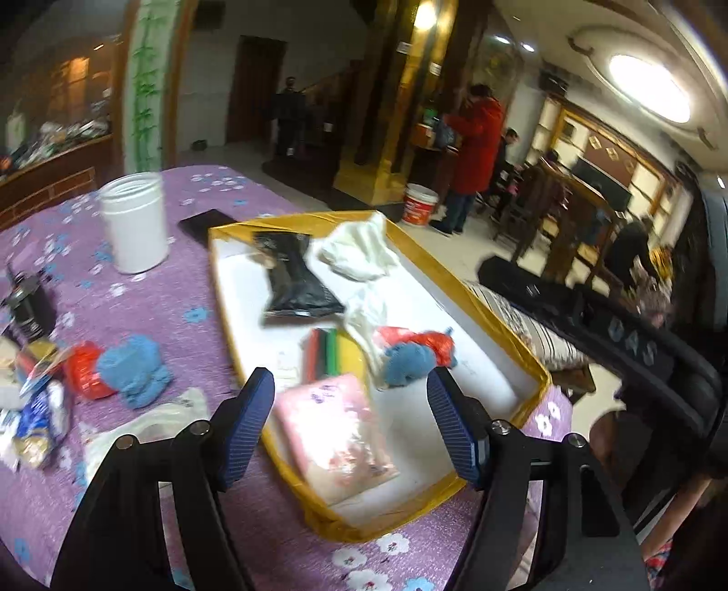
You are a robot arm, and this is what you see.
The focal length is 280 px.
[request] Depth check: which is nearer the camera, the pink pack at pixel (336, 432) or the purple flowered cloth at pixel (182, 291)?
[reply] That would be the pink pack.
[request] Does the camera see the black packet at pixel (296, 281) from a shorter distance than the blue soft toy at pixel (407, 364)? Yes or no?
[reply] No.
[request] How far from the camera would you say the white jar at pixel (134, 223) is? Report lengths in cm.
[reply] It's 24 cm away.
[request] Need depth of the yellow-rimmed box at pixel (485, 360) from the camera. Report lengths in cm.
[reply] Around 26 cm.
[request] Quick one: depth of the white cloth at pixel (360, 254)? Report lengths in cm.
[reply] Looks like 32 cm.
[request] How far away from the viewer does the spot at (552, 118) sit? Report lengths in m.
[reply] 2.95 m from the camera.
